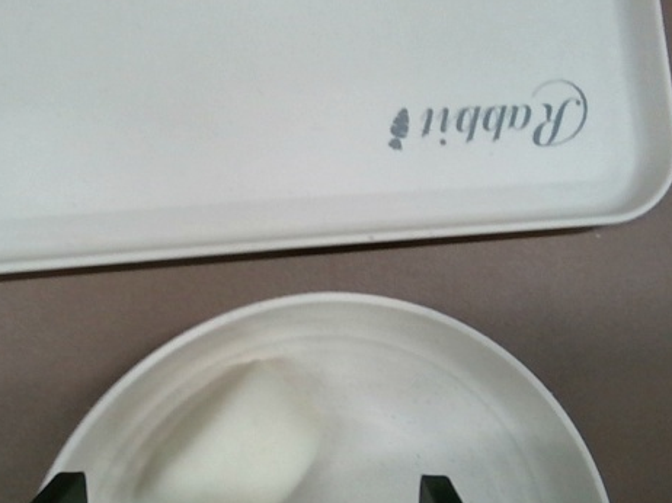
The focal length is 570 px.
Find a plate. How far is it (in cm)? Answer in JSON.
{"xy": [418, 397], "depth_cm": 20.1}
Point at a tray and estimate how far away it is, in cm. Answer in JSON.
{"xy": [69, 103], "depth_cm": 19.8}
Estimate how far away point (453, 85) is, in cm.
21.9
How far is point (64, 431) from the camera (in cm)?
19.4
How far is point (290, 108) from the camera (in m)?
0.209
